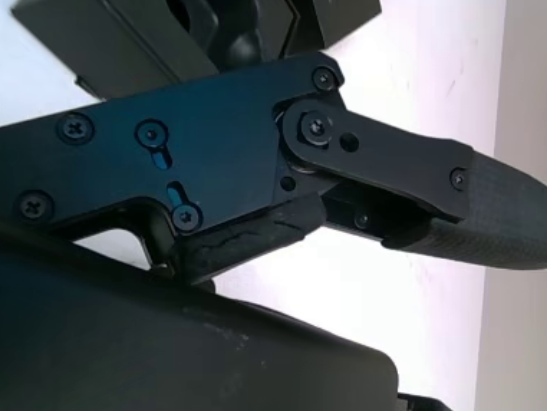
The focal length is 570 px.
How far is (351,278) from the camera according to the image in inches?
15.28

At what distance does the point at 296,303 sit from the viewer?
0.328 meters

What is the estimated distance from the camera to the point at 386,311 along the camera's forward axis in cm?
43.7

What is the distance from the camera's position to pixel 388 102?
47.9 cm

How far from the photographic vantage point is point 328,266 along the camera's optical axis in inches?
14.26

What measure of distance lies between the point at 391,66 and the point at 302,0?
0.688 ft

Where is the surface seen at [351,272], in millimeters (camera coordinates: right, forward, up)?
(54, 388, -46)

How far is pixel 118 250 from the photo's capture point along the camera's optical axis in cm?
22.8

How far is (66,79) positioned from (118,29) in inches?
1.56

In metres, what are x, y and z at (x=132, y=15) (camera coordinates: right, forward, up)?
(-0.045, 0.192, 0.062)

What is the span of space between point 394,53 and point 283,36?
0.843 feet

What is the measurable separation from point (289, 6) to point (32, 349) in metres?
0.248

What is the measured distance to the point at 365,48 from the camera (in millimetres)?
448

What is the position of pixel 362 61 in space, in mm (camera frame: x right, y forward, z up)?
(70, 440, 113)

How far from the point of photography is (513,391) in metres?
0.642

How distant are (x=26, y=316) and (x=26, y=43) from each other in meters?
0.174

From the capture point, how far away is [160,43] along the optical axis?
0.202m

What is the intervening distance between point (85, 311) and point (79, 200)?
2.0cm
